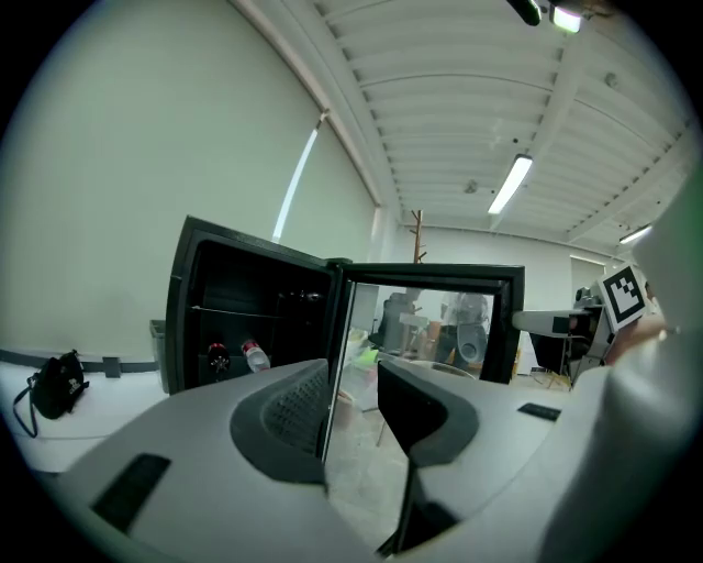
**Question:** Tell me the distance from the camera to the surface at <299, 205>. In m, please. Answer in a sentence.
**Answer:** From the lens, the surface at <299, 205> is about 1.19 m away.

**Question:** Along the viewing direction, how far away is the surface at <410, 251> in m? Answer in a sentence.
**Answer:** The surface at <410, 251> lies at roughly 3.50 m from the camera.

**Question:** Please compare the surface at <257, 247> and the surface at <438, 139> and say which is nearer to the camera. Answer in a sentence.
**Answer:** Comparing the surface at <257, 247> with the surface at <438, 139>, the nearer to the camera is the surface at <257, 247>.

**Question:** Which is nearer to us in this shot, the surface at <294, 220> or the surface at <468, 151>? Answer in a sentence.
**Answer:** Of the surface at <468, 151> and the surface at <294, 220>, the one nearer the lens is the surface at <294, 220>.

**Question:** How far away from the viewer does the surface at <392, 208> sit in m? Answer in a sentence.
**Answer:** From the lens, the surface at <392, 208> is about 2.93 m away.

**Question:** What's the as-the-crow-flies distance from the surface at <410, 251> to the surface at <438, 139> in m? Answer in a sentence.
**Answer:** The actual distance between the surface at <410, 251> and the surface at <438, 139> is close to 2.28 m.

